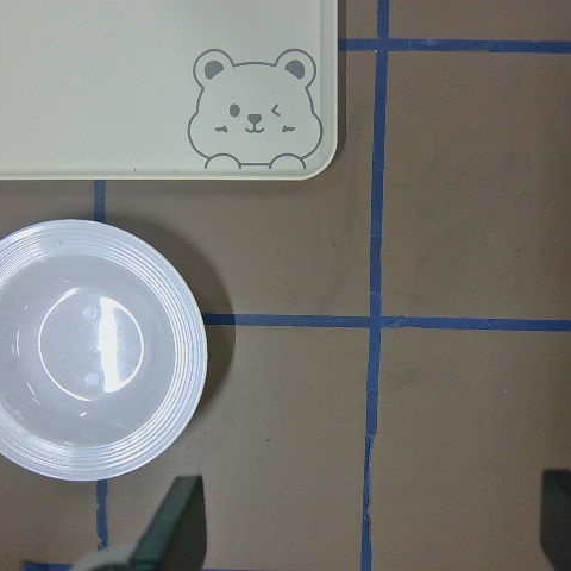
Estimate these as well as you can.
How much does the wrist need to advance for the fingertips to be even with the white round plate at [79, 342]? about 12.9 in
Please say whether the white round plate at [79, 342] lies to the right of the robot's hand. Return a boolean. false
